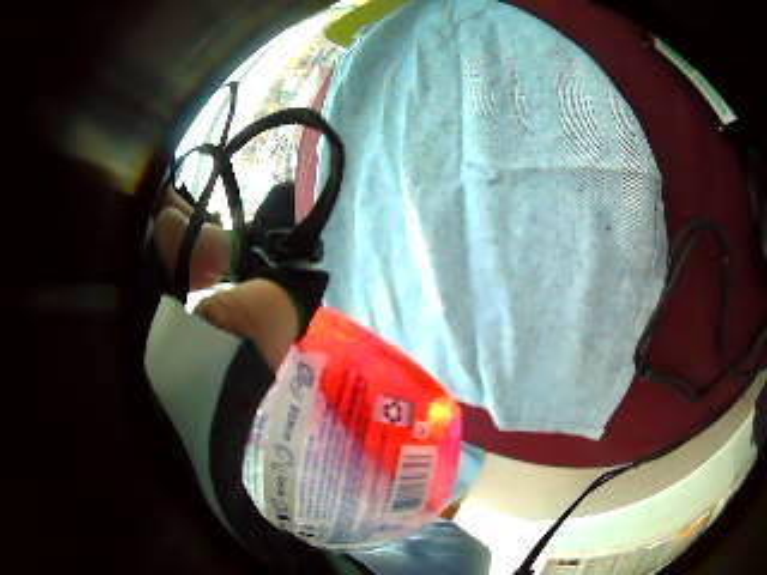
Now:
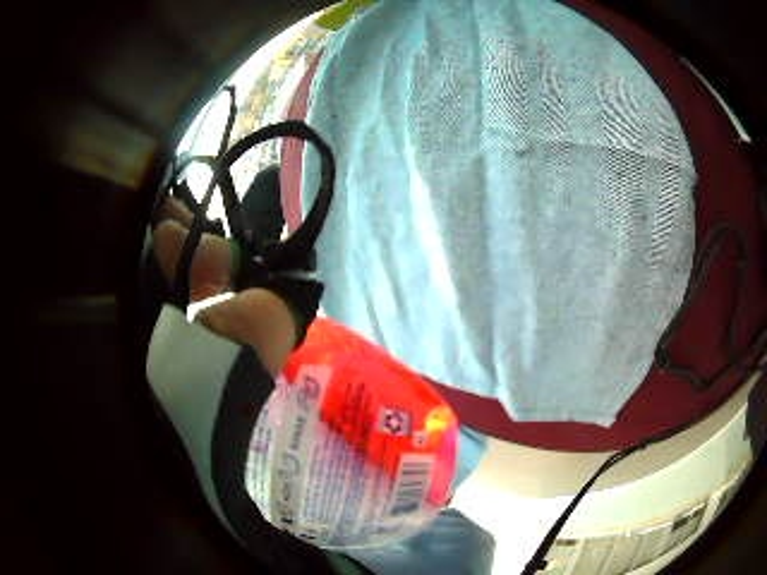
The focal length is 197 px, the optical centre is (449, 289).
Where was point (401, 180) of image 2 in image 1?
[398, 207]
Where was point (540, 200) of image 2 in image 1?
[510, 221]
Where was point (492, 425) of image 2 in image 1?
[483, 437]
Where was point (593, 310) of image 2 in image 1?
[566, 319]
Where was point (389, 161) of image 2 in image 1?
[388, 190]
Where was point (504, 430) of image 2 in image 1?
[495, 442]
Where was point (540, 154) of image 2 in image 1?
[508, 181]
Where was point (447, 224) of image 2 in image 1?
[434, 244]
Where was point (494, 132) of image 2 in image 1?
[471, 165]
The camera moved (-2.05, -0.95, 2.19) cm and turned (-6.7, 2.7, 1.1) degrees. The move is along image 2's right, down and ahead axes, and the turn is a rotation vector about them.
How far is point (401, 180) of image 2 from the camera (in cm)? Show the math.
Match in image 1: (398, 207)
Lens distortion: too large to triangulate
Depth by eye ≈ 13.9 cm
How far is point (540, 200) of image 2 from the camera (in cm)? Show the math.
Match in image 1: (510, 221)
Lens distortion: too large to triangulate
Depth by eye ≈ 10.7 cm
